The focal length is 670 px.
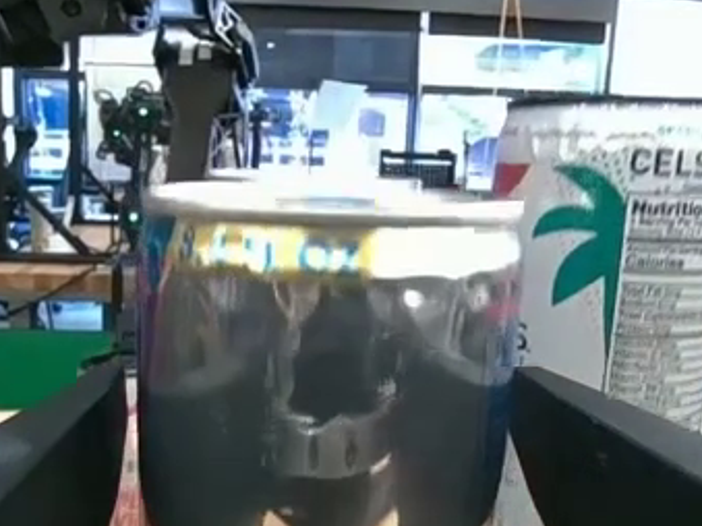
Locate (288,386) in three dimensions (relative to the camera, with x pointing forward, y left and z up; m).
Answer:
(0.072, 0.007, -0.013)

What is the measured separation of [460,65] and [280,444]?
4360 millimetres

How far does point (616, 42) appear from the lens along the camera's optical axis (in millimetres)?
4243

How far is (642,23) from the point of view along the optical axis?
13.928 feet

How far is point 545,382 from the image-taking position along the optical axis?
101 mm

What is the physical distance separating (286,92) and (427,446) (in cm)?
420.2

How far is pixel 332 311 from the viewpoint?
0.07 meters

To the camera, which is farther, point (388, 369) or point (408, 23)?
point (408, 23)

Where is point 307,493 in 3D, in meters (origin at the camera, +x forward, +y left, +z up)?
(0.074, 0.005, -0.026)

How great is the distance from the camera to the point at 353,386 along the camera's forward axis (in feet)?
0.24

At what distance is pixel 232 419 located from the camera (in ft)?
0.24

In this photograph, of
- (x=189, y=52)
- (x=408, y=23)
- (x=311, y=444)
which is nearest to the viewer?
(x=311, y=444)

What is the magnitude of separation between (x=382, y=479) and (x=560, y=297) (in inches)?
3.99

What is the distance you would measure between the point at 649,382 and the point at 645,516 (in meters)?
0.09

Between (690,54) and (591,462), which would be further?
(690,54)

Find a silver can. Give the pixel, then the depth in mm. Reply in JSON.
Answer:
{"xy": [328, 406], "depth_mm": 73}

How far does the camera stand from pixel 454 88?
4217 mm

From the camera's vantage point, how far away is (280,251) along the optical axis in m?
0.07
